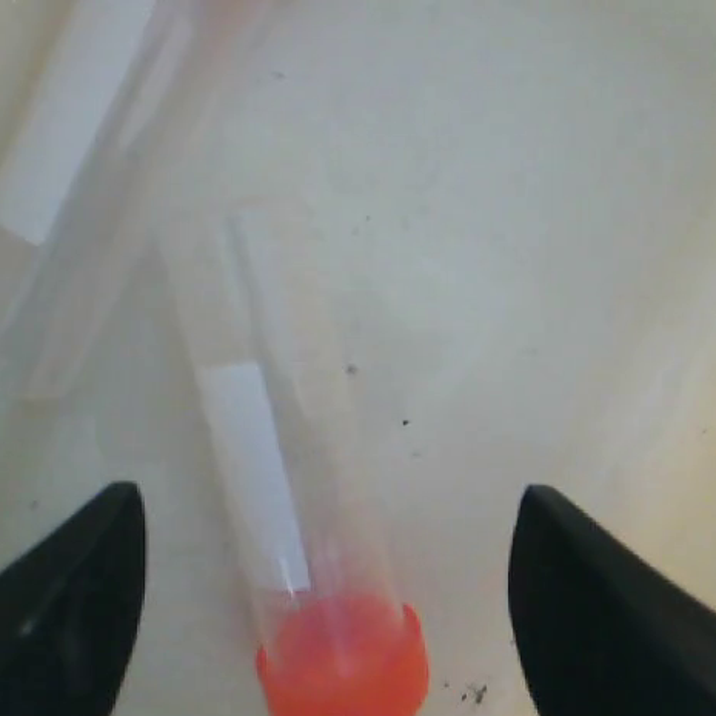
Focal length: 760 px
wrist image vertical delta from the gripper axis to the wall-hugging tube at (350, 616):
Down: 0.038 metres.
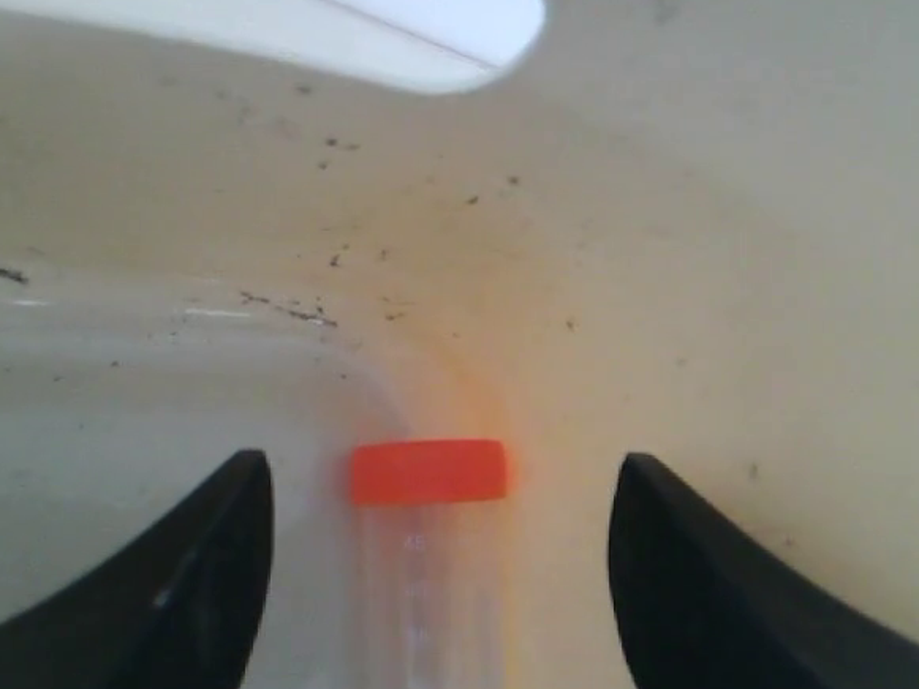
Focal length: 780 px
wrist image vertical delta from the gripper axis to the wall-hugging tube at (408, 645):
Down: 0.054 metres.
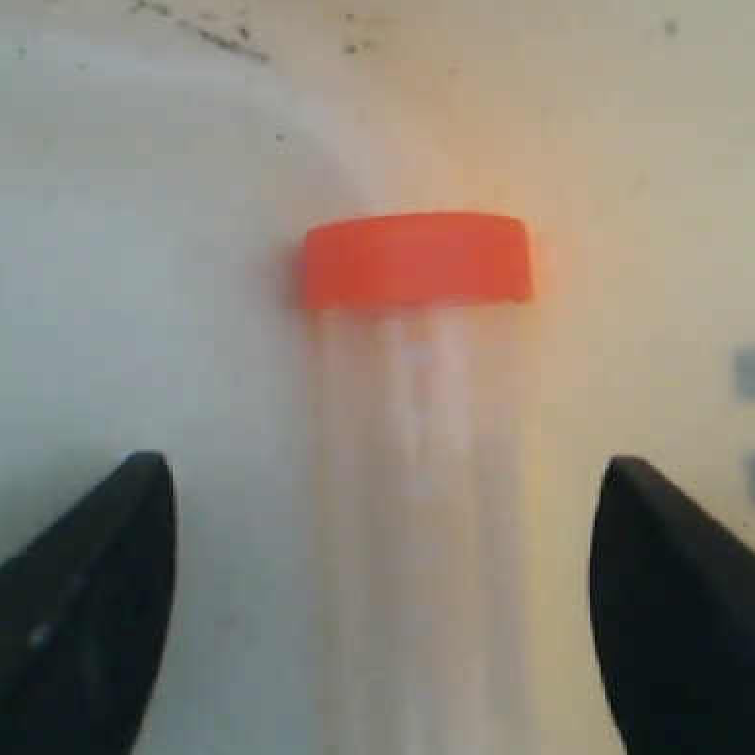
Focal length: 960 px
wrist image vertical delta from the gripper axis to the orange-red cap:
Up: 0.028 metres.
